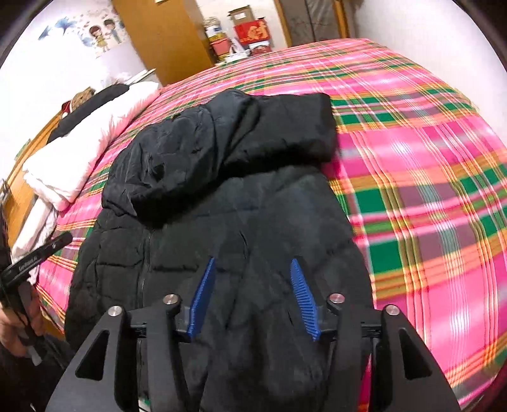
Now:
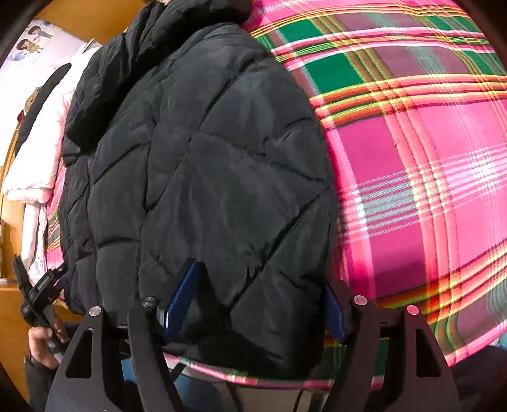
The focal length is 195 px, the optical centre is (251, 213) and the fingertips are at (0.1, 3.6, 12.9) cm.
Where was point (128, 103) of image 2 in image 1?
[208, 207]
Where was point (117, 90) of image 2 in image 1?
[201, 188]
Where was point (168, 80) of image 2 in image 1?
[262, 215]
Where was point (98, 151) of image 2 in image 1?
[162, 236]
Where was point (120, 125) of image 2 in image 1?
[199, 230]
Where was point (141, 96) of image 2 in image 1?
[229, 214]
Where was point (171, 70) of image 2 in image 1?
[265, 204]
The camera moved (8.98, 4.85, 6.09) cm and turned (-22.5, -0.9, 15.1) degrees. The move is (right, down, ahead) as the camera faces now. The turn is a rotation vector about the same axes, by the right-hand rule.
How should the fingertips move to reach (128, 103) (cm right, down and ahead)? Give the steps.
Same point in image 1: (208, 207)
Lens distortion: too large to triangulate
Depth by eye ≈ 18.4 cm
Right of the camera ≈ -15.9 cm
Down from the camera ≈ -14.1 cm
From the fingertips = (right, down, depth) − fingertips = (-15.9, -14.1, 18.4) − (0.1, 3.6, 12.9) = (-16.0, -17.7, 5.5) cm
If I closed now, would that point be between the fingertips? no
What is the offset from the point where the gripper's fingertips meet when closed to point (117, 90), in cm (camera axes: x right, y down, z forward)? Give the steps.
Same point in image 1: (201, 188)
Lens distortion: too large to triangulate
Depth by eye ≈ 16.8 cm
Right of the camera ≈ -17.2 cm
Down from the camera ≈ -15.8 cm
From the fingertips = (right, down, depth) − fingertips = (-17.2, -15.8, 16.8) − (0.1, 3.6, 12.9) = (-17.3, -19.4, 3.9) cm
If I closed now, would that point be between the fingertips? no
